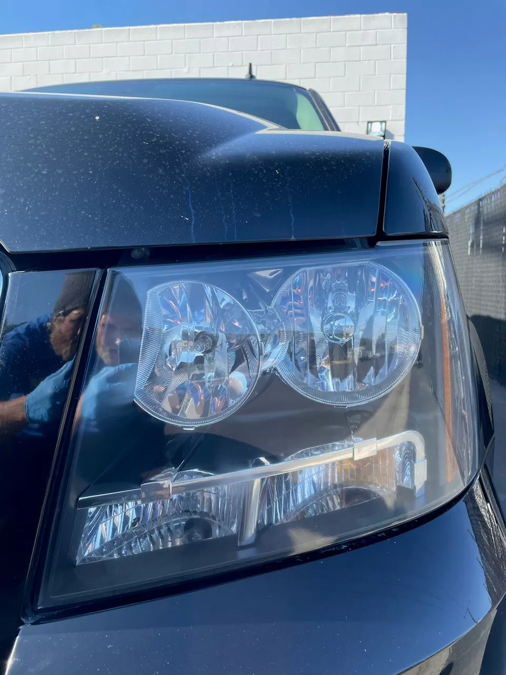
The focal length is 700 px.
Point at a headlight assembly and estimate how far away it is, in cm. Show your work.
Pixel: (262, 417)
Endpoints: (57, 518), (461, 316)
Apparent size = √((461 - 57)² + (518 - 316)²) = 452 px
Real size ≈ 42.0 cm
Depth = focal length × real size / apparent size = 700 × 42.0 / 452 = 65.0 cm
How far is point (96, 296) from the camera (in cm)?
60.1
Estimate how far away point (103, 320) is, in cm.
60.3
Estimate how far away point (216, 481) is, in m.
0.631
